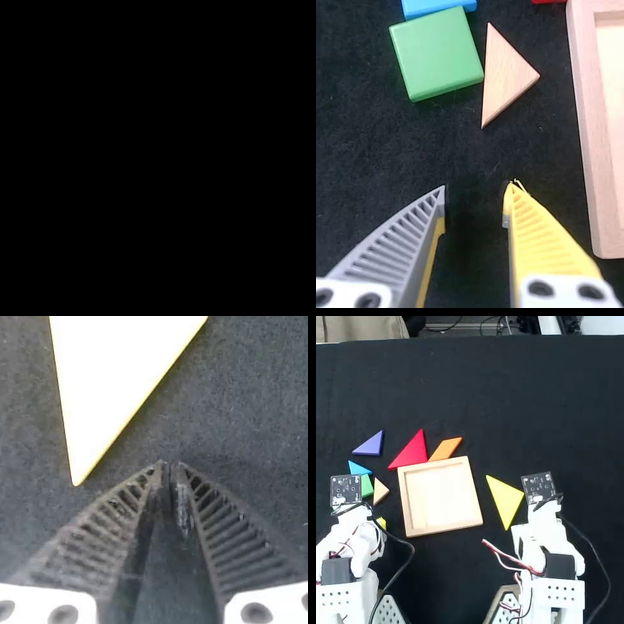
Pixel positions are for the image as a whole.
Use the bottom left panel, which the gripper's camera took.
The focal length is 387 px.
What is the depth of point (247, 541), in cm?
9.6
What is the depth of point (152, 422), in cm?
15.1
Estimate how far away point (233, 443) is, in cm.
15.1
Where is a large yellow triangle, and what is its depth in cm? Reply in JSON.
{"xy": [109, 332], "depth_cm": 14.7}
